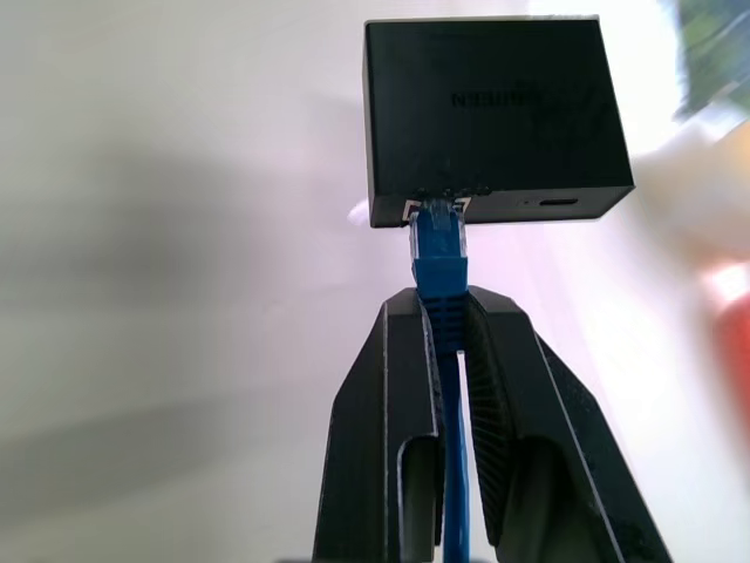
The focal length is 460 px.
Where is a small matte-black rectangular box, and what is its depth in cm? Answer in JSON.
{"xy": [493, 112], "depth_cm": 9.5}
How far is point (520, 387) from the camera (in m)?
0.064
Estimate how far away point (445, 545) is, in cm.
8.7
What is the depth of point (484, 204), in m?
0.096
